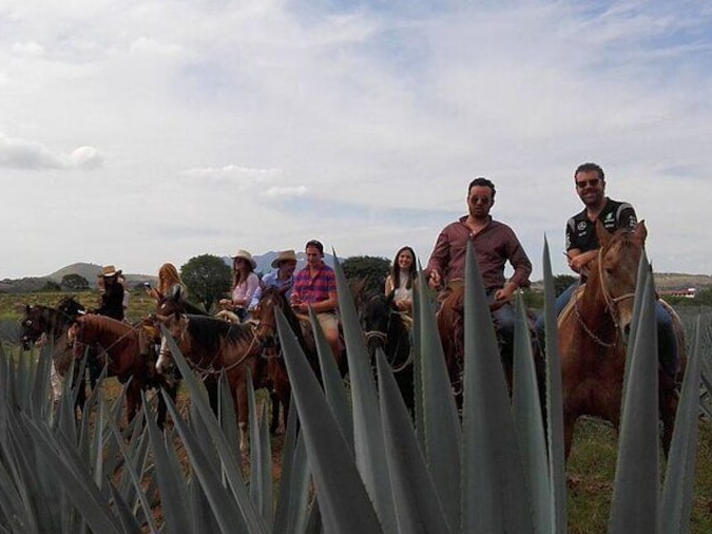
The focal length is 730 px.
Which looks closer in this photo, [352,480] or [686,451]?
[352,480]

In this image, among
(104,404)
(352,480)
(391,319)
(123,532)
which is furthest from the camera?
(391,319)

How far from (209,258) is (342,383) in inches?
2615

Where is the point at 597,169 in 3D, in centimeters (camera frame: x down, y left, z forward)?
(-65, -161, 491)

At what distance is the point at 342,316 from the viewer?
77 cm

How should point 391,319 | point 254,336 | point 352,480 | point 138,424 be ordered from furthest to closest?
point 254,336 > point 391,319 > point 138,424 > point 352,480

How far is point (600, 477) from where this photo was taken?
588cm

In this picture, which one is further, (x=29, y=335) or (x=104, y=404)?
(x=29, y=335)

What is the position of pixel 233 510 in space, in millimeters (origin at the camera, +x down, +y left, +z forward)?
(290, 146, 864)

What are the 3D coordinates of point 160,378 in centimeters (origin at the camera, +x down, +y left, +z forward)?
(122, 214, 791)

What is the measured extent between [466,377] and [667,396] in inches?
177

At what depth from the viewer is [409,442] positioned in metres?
0.64

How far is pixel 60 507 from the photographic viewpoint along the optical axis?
2174 millimetres

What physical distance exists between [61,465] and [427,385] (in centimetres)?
49

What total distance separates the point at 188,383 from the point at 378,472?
333 mm

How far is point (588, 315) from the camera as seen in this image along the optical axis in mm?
4680

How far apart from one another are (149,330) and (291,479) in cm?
717

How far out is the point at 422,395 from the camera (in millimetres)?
851

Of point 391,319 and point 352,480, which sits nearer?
point 352,480

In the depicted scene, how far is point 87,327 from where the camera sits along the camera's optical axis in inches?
316

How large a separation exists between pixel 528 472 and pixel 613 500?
22 centimetres

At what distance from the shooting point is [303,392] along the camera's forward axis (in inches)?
24.2

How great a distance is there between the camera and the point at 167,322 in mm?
7517
